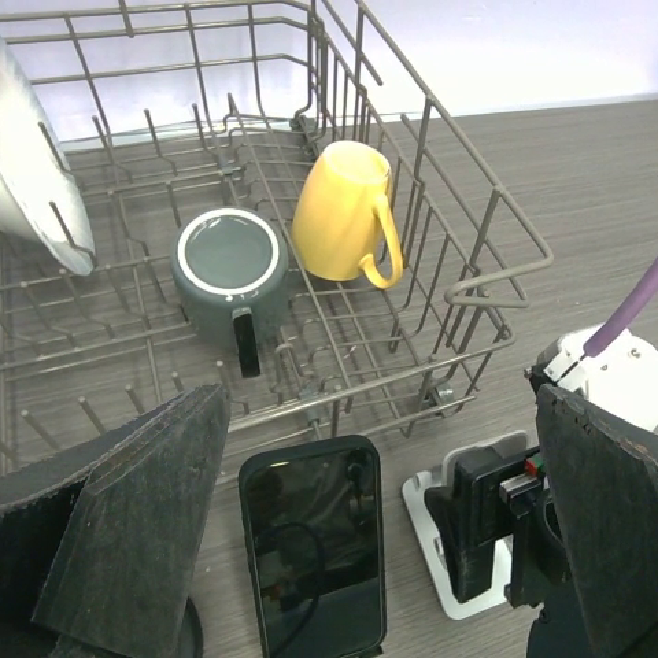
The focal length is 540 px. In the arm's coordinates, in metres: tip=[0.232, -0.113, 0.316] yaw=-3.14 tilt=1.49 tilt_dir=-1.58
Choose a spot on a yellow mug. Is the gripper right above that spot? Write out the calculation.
Yellow mug: at (342, 215)
Going straight down, the gripper lands at: (340, 551)
Gap right in the image: about -0.012 m
Gap up in the image: about 0.258 m
Image right, in the arm's axes = (cos(yaw), sin(yaw)) = (cos(-3.14), sin(-3.14)) = (-1.000, -0.002)
Image up, in the arm's axes = (-sin(yaw), cos(yaw)) = (0.002, -1.000)
Move = gap right * image right + gap up * image up = -0.012 * (-1.000, -0.002) + 0.258 * (0.002, -1.000) = (0.013, -0.258) m
Target = tip + move = (0.232, -0.113) + (0.013, -0.258) = (0.245, -0.371) m
Distance to move = sqrt(0.013^2 + (-0.258)^2) = 0.258 m
Lined up (within 0.02 m)? 0.258 >= 0.02, so no
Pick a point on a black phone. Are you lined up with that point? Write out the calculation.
Black phone: at (311, 496)
Going straight down, the gripper lands at: (340, 551)
Gap right in the image: about -0.018 m
Gap up in the image: about 0.020 m
Image right, in the arm's axes = (cos(yaw), sin(yaw)) = (cos(-3.14), sin(-3.14)) = (-1.000, -0.002)
Image up, in the arm's axes = (-sin(yaw), cos(yaw)) = (0.002, -1.000)
Move = gap right * image right + gap up * image up = -0.018 * (-1.000, -0.002) + 0.020 * (0.002, -1.000) = (0.018, -0.020) m
Target = tip + move = (0.232, -0.113) + (0.018, -0.020) = (0.250, -0.133) m
Distance to move = sqrt(0.018^2 + (-0.020)^2) = 0.027 m
Lined up (within 0.02 m)? 0.027 >= 0.02, so no
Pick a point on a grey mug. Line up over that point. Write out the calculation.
Grey mug: at (229, 261)
Going straight down, the gripper lands at: (340, 551)
Gap right in the image: about -0.090 m
Gap up in the image: about 0.193 m
Image right, in the arm's axes = (cos(yaw), sin(yaw)) = (cos(-3.14), sin(-3.14)) = (-1.000, -0.002)
Image up, in the arm's axes = (-sin(yaw), cos(yaw)) = (0.002, -1.000)
Move = gap right * image right + gap up * image up = -0.090 * (-1.000, -0.002) + 0.193 * (0.002, -1.000) = (0.090, -0.193) m
Target = tip + move = (0.232, -0.113) + (0.090, -0.193) = (0.322, -0.306) m
Distance to move = sqrt(0.090^2 + (-0.193)^2) = 0.213 m
Lined up to begin with (within 0.02 m)? 0.213 >= 0.02, so no
